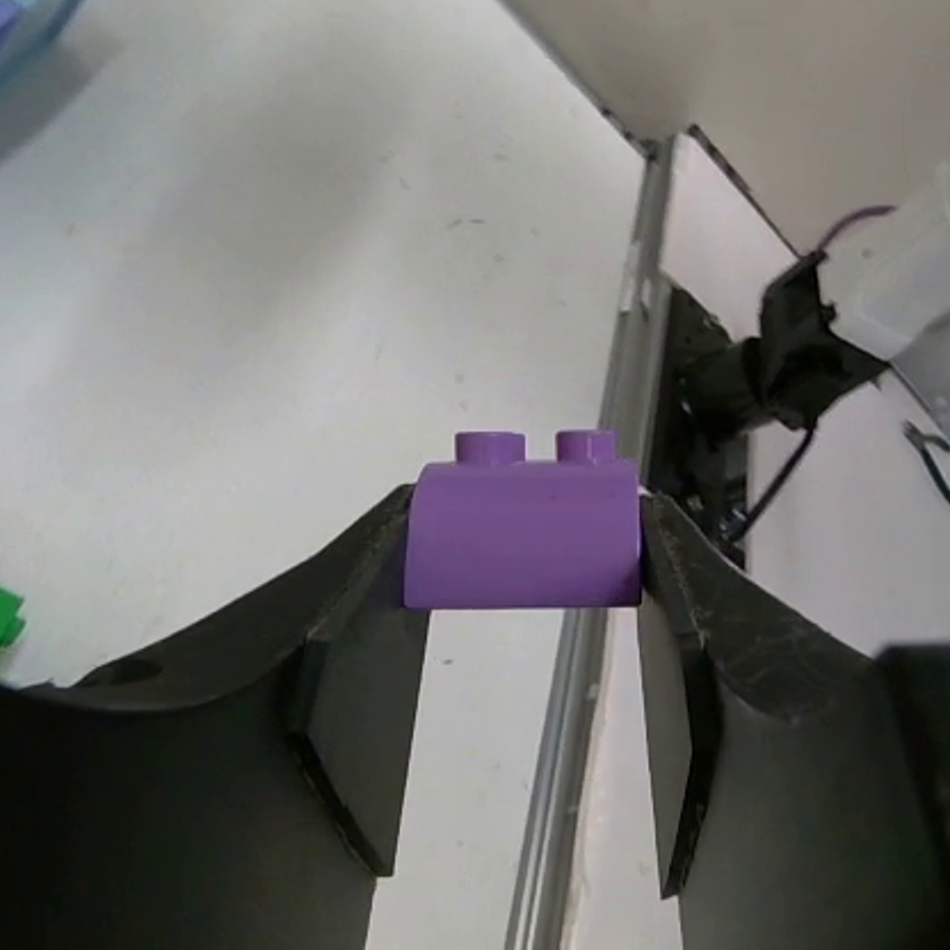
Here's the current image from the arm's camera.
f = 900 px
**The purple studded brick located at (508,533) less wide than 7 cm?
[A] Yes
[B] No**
A

